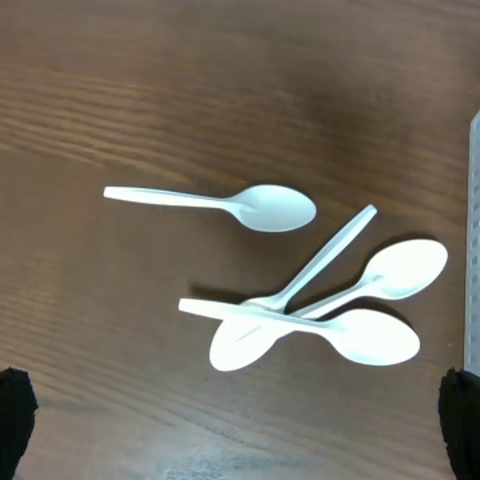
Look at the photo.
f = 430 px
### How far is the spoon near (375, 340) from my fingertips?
Distance is 9.3 inches.

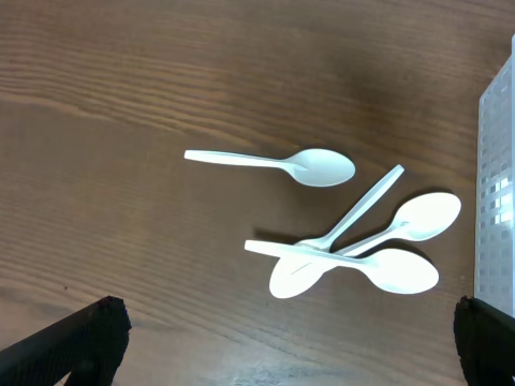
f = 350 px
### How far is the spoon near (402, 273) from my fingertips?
Distance is 9.3 inches.

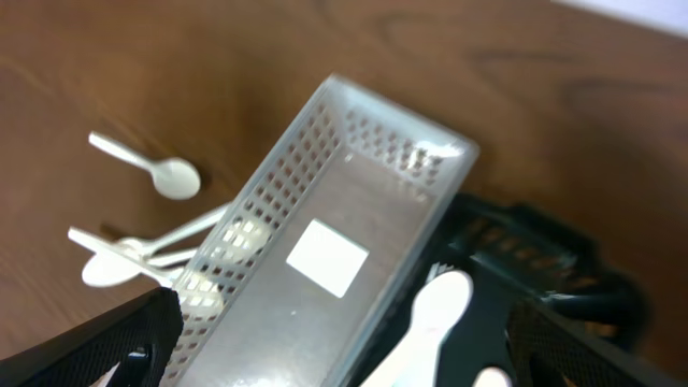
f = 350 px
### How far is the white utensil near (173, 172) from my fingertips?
Distance is 12.3 inches.

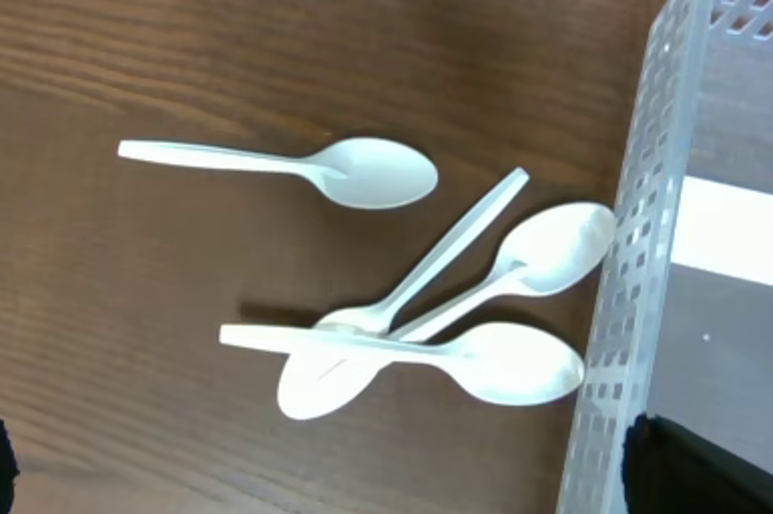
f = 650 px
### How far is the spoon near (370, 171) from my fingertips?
Distance is 9.7 inches.

